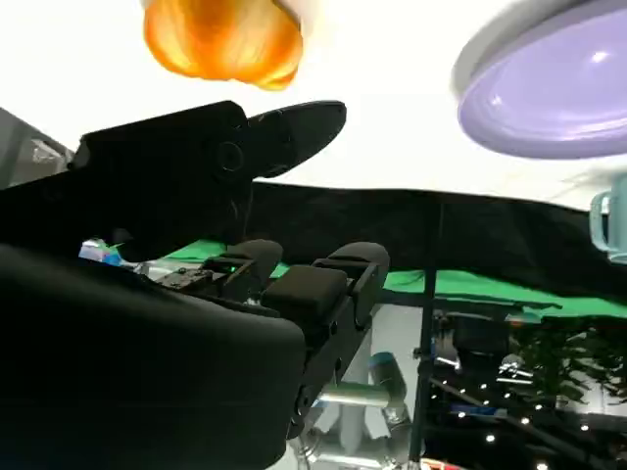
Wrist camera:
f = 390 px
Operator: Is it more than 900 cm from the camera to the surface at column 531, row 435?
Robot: No
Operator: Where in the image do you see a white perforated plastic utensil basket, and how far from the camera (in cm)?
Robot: There isn't a white perforated plastic utensil basket in this view.
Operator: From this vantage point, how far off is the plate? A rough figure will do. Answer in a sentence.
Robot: The image puts the plate at a depth of 29 cm.
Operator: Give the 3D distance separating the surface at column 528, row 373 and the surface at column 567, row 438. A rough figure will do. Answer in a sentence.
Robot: The straight-line distance between the surface at column 528, row 373 and the surface at column 567, row 438 is 93 cm.
